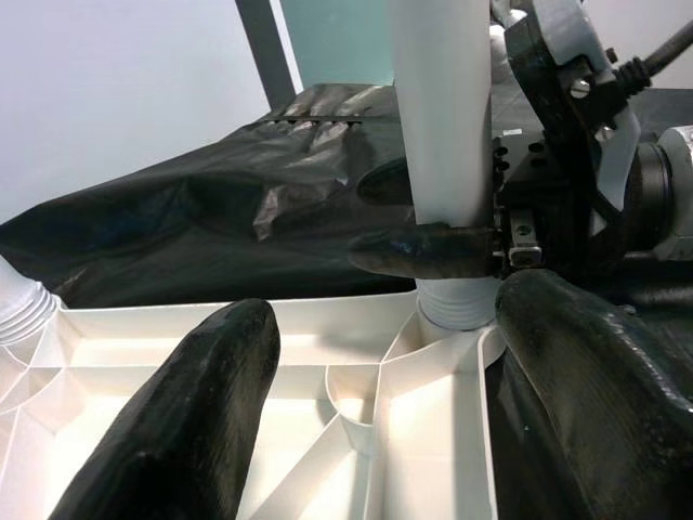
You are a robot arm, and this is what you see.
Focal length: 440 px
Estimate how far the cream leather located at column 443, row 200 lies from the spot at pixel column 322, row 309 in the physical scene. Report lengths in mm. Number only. not visible
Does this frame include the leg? yes
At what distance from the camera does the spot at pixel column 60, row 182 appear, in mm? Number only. 473
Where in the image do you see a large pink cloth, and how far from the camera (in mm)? not in frame
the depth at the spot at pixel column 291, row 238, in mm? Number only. 332
